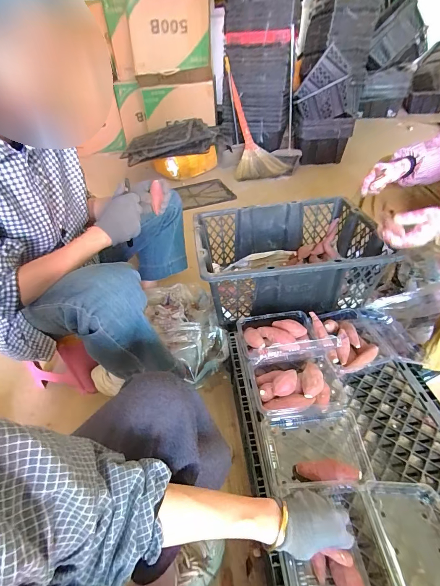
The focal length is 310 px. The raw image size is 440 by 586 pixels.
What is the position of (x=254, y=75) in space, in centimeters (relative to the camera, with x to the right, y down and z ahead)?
(24.4, -162.4, 244.0)

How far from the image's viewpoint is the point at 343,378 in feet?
2.299

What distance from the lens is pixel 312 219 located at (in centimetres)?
106.3

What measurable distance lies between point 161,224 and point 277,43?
6.781ft

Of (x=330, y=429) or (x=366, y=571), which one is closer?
(x=366, y=571)

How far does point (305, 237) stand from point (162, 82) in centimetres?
198.6

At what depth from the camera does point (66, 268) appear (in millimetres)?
623

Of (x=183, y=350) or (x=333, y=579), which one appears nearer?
(x=333, y=579)

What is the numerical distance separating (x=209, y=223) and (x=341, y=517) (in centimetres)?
83.7

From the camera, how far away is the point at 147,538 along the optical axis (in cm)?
28.3

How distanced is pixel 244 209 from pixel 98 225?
49.6 centimetres

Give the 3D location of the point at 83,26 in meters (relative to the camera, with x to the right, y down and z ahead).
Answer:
(-0.195, -0.374, 0.451)

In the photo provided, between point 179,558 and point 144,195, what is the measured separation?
733 millimetres

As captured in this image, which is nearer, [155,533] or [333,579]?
[155,533]

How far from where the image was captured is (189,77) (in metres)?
2.417

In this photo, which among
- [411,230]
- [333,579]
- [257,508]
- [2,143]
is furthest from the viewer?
[411,230]

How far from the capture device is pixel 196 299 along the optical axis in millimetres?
1116

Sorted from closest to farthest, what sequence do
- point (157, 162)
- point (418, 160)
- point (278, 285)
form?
point (278, 285), point (418, 160), point (157, 162)

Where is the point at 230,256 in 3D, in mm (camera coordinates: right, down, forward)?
(30, -123, 1096)

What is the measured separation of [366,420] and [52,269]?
70.1cm

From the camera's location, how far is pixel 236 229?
41.18 inches

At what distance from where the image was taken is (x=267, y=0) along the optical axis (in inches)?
87.68

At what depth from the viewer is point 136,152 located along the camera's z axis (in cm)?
218.9
